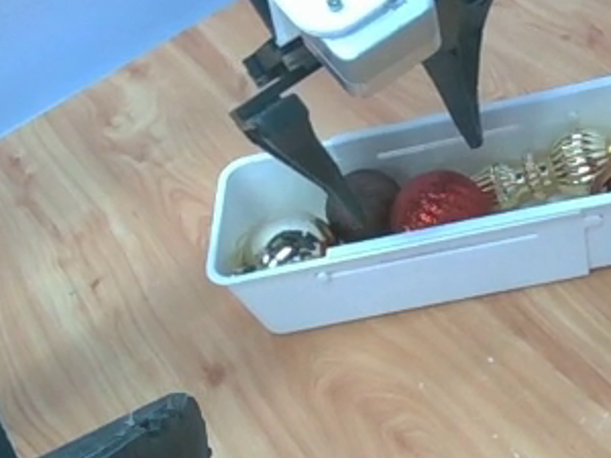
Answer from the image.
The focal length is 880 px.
depth of the spot at pixel [5, 17]
(A) 1523 mm (B) 812 mm (C) 2857 mm
B
When you look at this photo, can you tell me which of the two, the spot at pixel [145, 64] or the spot at pixel [406, 27], is positioned farther away from the camera that took it?
(A) the spot at pixel [145, 64] (B) the spot at pixel [406, 27]
A
Find the distance between the spot at pixel [390, 13] and the camera.
(A) 318 mm (B) 647 mm (C) 1315 mm (D) 156 mm
A
Need depth of the spot at pixel [49, 393] from the camera.
(A) 561 mm (B) 348 mm
A
For this image, determine the depth of the spot at pixel [359, 196].
(A) 1669 mm (B) 511 mm (C) 3016 mm (D) 924 mm
B
Estimate how far from the lens the spot at pixel [497, 261] is.
(A) 131 mm (B) 247 mm (C) 875 mm (D) 465 mm
D
